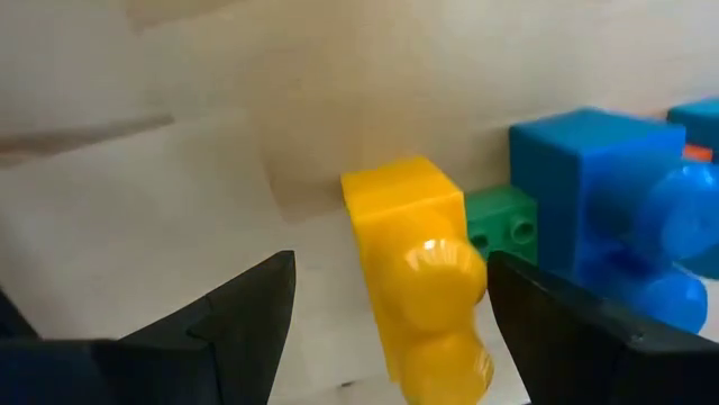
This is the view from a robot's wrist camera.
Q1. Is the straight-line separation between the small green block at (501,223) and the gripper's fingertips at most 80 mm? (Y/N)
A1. Y

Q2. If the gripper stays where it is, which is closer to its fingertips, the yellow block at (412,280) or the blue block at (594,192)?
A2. The yellow block

